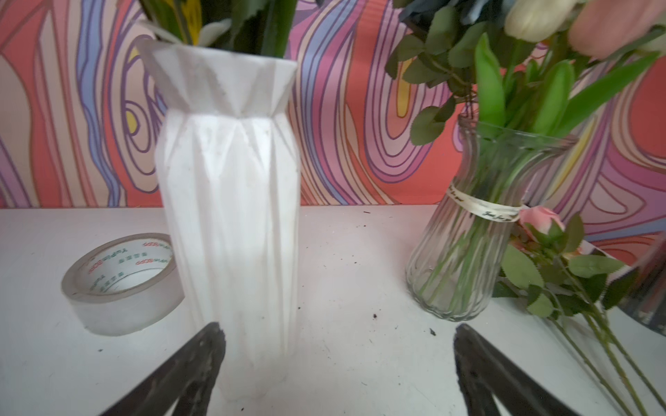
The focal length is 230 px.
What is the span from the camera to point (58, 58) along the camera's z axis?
32.5 centimetres

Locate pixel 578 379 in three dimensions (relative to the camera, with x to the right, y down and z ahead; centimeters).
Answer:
(26.0, 17.6, 24.8)

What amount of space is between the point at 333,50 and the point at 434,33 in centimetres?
26.1

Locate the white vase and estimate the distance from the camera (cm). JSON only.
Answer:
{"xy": [231, 216], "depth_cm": 11.4}

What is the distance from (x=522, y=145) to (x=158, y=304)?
0.367 metres

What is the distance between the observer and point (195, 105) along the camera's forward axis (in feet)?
0.326

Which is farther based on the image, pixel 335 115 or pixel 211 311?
pixel 335 115

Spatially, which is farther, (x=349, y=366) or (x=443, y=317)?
(x=443, y=317)

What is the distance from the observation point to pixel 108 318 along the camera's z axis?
0.706 ft

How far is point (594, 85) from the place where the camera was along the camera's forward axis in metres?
0.188

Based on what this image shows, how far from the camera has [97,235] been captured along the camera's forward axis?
1.102 ft

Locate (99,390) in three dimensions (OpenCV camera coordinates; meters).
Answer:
(-0.194, 0.143, 0.191)

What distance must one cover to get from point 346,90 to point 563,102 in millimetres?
335

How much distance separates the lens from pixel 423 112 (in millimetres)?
284

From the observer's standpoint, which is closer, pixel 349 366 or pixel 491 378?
pixel 491 378

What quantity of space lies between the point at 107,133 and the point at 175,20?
422 millimetres

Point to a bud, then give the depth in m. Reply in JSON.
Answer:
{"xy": [540, 219], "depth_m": 0.360}

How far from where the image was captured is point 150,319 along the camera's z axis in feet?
0.776

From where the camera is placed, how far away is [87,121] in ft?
1.188
